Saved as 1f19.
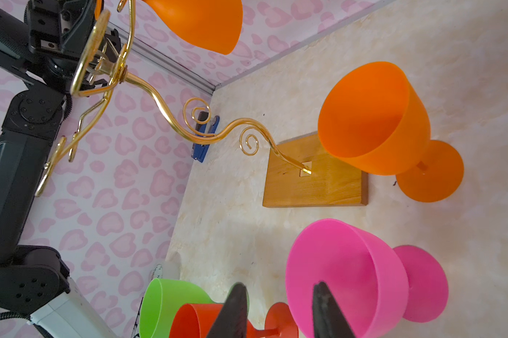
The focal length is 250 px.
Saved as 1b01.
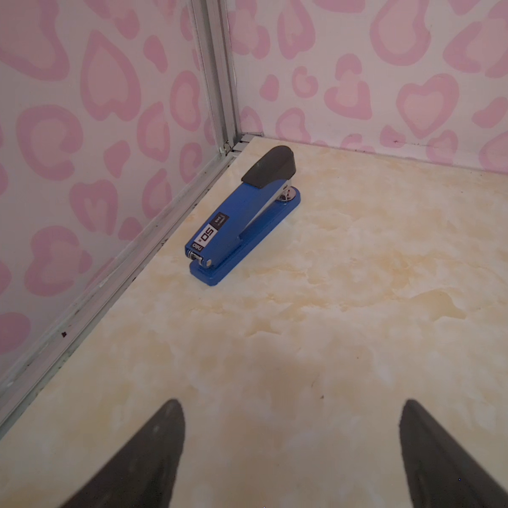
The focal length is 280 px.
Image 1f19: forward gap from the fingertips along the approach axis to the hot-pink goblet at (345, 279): 10 cm
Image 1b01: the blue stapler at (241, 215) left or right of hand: Left
